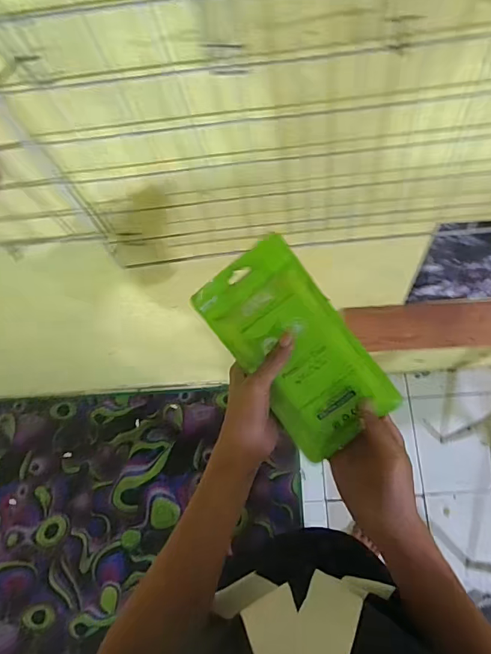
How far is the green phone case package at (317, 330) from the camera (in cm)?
43.3
